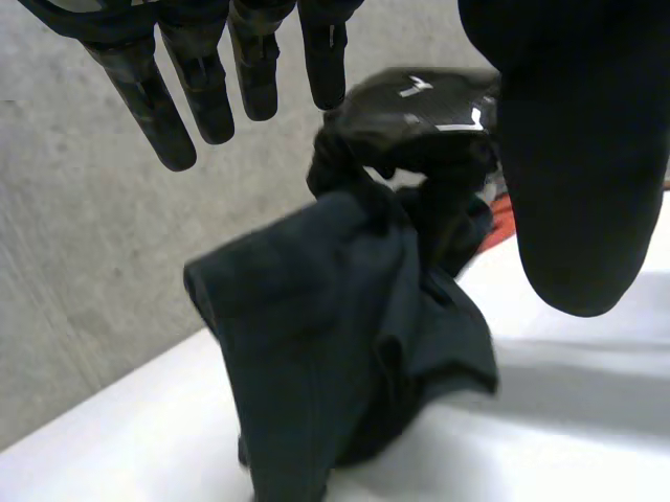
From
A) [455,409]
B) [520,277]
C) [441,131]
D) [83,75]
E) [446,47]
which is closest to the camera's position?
[441,131]

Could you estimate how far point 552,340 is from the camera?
0.356 meters

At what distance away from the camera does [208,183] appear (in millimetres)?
753

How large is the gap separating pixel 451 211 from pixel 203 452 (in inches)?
12.30

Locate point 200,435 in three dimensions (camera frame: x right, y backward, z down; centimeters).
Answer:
(-13.4, -40.4, 17.9)

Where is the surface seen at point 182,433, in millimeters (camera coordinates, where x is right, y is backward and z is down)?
(-157, -417, 183)

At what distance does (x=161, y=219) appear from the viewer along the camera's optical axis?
694mm

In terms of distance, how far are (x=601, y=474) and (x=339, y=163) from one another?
0.753ft

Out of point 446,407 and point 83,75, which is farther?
point 83,75

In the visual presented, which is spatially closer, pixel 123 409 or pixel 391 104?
pixel 391 104

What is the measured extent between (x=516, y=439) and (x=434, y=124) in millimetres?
213

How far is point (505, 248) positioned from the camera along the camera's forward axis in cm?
58.3

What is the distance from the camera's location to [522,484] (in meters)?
0.241

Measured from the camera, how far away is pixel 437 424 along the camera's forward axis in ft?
1.017

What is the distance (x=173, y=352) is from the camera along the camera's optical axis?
26.21 inches

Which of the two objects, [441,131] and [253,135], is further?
[253,135]

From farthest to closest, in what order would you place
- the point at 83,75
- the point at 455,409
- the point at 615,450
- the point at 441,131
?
1. the point at 83,75
2. the point at 455,409
3. the point at 615,450
4. the point at 441,131

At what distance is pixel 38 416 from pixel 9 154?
1.203 ft

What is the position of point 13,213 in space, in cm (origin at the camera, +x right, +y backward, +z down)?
(-44.3, -55.9, -5.6)

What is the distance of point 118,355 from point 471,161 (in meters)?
0.631

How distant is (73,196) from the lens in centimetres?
60.8

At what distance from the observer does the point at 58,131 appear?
598 mm

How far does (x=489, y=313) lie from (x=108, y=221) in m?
0.568
